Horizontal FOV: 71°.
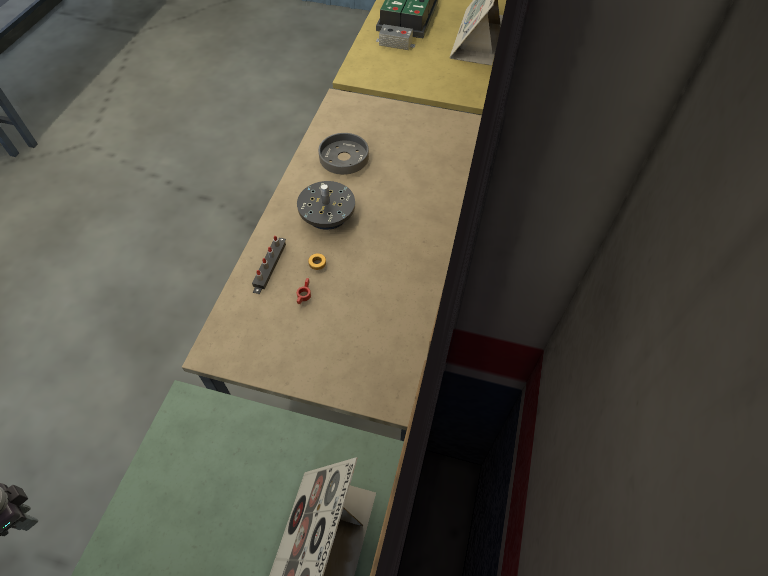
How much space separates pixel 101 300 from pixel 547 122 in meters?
2.513

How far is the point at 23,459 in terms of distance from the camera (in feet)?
7.422

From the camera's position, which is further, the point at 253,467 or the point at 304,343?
the point at 304,343

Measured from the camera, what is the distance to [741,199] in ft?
1.704

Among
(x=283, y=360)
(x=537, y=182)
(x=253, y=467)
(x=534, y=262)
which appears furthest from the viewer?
(x=283, y=360)

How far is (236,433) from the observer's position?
57.66 inches

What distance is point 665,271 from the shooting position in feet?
2.215

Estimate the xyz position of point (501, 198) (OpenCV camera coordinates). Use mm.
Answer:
(221, -169, 1019)

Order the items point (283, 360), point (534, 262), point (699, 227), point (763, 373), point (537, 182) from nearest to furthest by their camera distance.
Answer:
point (763, 373) → point (699, 227) → point (537, 182) → point (534, 262) → point (283, 360)

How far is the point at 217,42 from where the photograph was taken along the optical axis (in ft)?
13.034

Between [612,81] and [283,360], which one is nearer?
[612,81]

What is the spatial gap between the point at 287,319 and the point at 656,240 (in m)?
1.158

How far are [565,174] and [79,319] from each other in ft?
8.232

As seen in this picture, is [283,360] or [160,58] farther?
[160,58]

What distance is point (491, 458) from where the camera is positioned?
6.520ft

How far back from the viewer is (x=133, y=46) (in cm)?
393.7

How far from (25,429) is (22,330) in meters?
0.527

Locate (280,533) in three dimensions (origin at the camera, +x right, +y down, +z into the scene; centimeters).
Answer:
(-25.4, 60.2, 132.5)

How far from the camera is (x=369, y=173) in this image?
202.5cm

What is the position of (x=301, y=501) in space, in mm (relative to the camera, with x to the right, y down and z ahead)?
(-202, 522, 1321)

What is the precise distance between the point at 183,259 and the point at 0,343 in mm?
914

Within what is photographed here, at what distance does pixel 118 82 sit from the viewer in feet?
12.131

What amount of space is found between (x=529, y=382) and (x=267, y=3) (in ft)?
13.000
